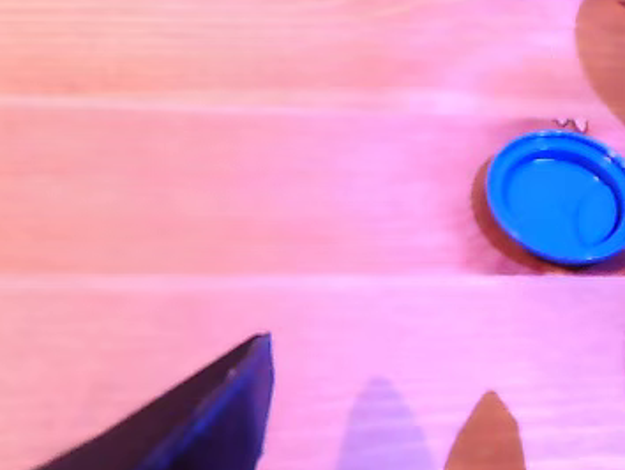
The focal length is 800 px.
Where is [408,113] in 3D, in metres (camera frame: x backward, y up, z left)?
(-0.200, 0.031, -0.024)

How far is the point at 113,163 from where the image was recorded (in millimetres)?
187

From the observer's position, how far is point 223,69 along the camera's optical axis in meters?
0.20

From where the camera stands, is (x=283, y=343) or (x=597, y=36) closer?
(x=283, y=343)

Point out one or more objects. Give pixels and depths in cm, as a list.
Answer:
- flat blue capsule (562, 197): 18.6 cm

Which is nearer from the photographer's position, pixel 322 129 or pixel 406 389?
pixel 406 389

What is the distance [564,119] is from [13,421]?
14.2 centimetres

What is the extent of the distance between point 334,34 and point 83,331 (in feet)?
0.32

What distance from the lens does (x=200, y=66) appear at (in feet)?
0.67

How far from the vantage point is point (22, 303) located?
16.9 cm

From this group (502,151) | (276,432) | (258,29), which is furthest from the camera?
(258,29)

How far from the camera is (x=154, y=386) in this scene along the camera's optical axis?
0.16 m

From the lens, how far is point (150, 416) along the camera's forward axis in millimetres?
107

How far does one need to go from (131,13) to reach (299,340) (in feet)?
0.33

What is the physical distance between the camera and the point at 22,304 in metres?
0.17

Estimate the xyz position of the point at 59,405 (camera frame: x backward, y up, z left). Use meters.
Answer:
(-0.159, -0.031, 0.046)

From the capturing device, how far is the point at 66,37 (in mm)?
205

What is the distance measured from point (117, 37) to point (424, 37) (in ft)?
0.26
